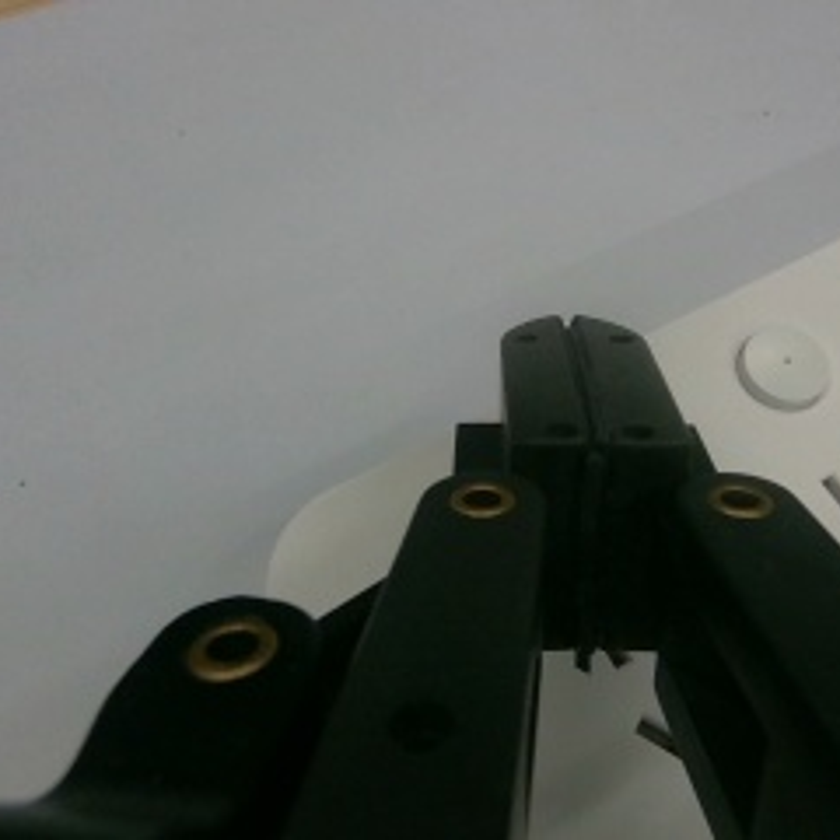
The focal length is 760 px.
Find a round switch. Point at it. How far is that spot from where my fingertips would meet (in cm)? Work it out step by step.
Where the fingertips would meet: at (548, 387), depth ≈ 10.8 cm
Round switch: at (778, 358), depth ≈ 12.6 cm
Ahead = object depth - fingertip depth = 12.6 - 10.8 = 1.8 cm
Right of the fingertips ≈ 3.9 cm
Down from the fingertips ≈ -0.6 cm
Straight-line distance = sqrt(ahead^2 + right^2 + down^2) = sqrt(1.8^2 + 3.9^2 + (-0.6)^2) = 4.3 cm
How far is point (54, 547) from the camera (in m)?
0.14
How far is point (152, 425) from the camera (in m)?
0.15
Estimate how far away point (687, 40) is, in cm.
21.1
